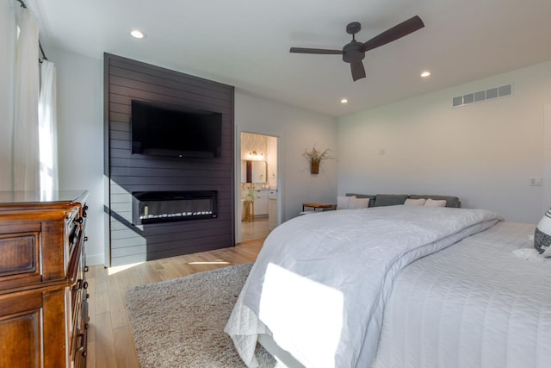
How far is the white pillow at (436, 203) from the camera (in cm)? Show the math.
Opposite edges: (424, 202), (446, 203)
True span ≈ 35.2 cm
Span in the image = √((446 − 424)² + (203 − 202)²) = 22 px
Focal length ≈ 240 px
Depth = focal length × true span / span in the image = 240 × 35.2 / 22 = 384.0 cm
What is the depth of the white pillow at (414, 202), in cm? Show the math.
Opposite edges: (404, 201), (425, 201)
True span ≈ 36.9 cm
Span in the image = 425 − 404 = 21 px
Depth = focal length × true span / span in the image = 240 × 36.9 / 21 = 421.7 cm
